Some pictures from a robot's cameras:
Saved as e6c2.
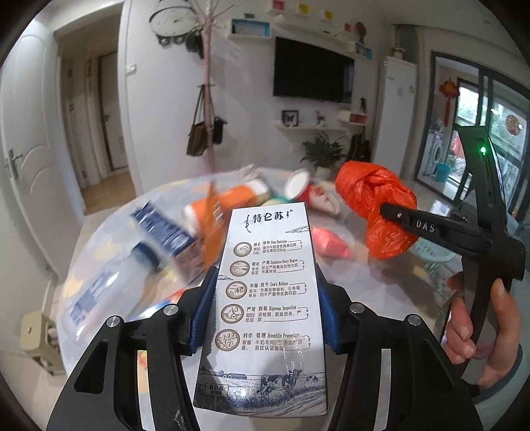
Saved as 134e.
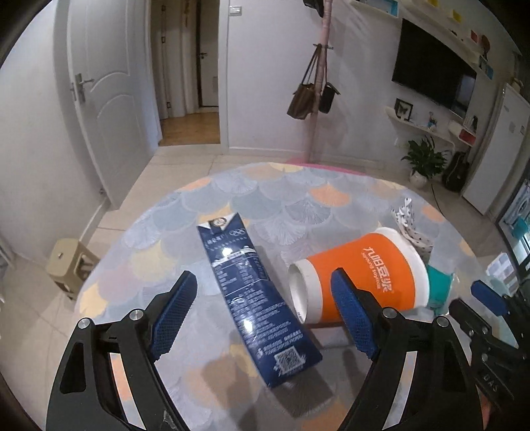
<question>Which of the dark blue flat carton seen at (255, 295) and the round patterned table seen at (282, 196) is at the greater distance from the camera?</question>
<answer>That's the round patterned table.</answer>
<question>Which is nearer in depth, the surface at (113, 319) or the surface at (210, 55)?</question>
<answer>The surface at (113, 319), by the look of it.</answer>
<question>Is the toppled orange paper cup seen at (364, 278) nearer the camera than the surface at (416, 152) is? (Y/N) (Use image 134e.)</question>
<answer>Y</answer>
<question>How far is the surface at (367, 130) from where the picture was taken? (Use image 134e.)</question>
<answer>Roughly 153.0 cm from the viewpoint.</answer>
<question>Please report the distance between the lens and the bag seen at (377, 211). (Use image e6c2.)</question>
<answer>Roughly 19.4 cm.</answer>
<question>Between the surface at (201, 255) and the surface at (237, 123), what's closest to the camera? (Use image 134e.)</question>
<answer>The surface at (201, 255) is in front.</answer>
